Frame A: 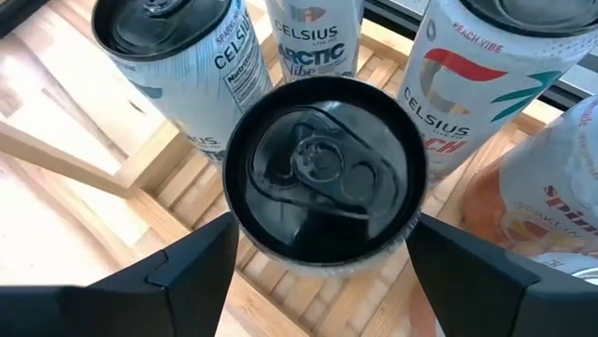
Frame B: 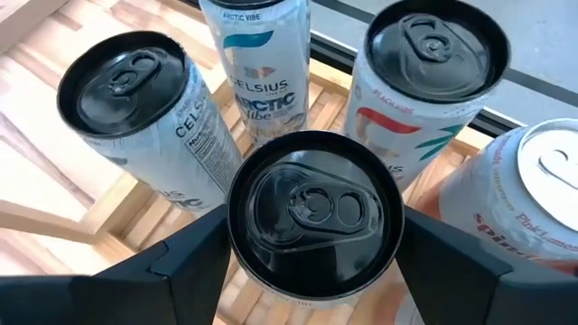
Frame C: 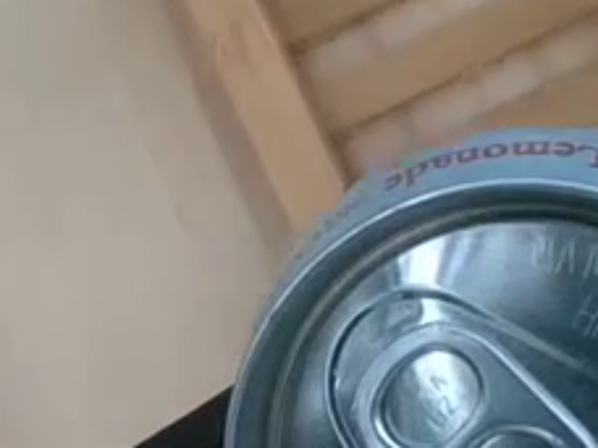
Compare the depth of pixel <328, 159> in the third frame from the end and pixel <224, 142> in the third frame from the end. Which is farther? pixel <224, 142> in the third frame from the end
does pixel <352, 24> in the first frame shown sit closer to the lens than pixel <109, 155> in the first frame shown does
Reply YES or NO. YES
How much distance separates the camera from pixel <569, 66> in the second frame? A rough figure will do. about 1233 mm
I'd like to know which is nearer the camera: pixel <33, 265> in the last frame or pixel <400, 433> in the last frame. pixel <400, 433> in the last frame
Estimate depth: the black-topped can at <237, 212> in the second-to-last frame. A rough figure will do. about 99 mm
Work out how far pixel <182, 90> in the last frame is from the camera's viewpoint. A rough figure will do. about 251 mm
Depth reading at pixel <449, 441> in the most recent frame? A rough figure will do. about 78 mm
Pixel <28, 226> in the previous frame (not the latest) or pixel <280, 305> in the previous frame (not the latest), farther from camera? pixel <280, 305> in the previous frame (not the latest)
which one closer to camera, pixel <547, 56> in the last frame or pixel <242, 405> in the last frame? pixel <242, 405> in the last frame
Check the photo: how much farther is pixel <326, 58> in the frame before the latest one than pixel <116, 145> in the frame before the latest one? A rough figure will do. about 192 mm
